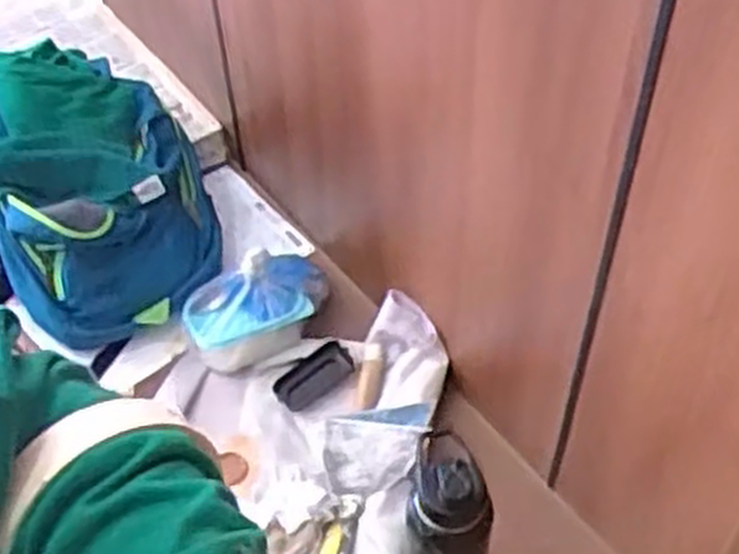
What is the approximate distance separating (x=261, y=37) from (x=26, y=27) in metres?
0.436

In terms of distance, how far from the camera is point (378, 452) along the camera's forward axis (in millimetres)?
1137

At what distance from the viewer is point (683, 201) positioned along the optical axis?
76.2 cm

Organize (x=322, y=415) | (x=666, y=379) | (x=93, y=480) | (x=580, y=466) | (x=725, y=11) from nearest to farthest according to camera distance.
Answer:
(x=93, y=480) < (x=725, y=11) < (x=666, y=379) < (x=580, y=466) < (x=322, y=415)

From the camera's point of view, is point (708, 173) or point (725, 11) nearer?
point (725, 11)

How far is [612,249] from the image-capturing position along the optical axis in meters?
0.851

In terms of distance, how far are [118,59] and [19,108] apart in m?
0.336

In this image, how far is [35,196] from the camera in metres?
1.147

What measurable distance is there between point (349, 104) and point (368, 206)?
0.442 ft

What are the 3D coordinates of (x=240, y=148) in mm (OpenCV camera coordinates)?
(-191, -190, 1453)

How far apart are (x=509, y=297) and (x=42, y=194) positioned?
1.813 ft

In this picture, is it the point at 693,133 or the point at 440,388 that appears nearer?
the point at 693,133

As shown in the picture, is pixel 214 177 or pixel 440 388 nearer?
pixel 440 388

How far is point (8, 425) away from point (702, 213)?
1.878 feet

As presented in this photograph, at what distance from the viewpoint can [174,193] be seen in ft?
4.139

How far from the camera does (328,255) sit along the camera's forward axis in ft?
4.389

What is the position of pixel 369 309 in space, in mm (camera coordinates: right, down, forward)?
(0, 43, 1288)

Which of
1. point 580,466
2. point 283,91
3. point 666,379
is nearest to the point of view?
point 666,379

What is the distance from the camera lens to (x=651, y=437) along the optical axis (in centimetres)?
95.4

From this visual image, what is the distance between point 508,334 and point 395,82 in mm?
313

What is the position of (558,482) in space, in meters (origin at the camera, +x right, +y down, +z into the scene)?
(0.211, 0.230, 1.112)

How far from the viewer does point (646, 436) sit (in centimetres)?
95.9

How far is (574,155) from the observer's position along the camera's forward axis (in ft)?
2.780
